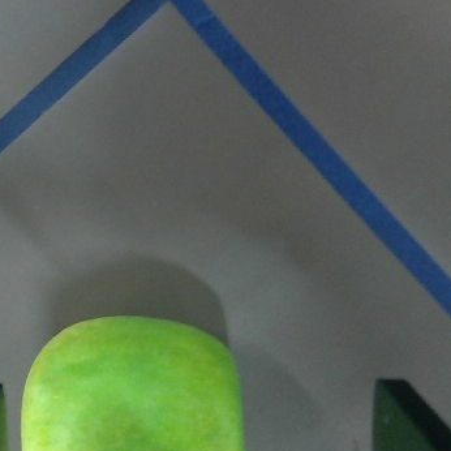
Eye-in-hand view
[request] What's the planar correction from the current tool axis to the apple at x=133, y=408? Roughly is fine. Use a full sentence.
[reply] Before approaching the apple at x=133, y=408, the arm must first move 1 cm left and 2 cm down.
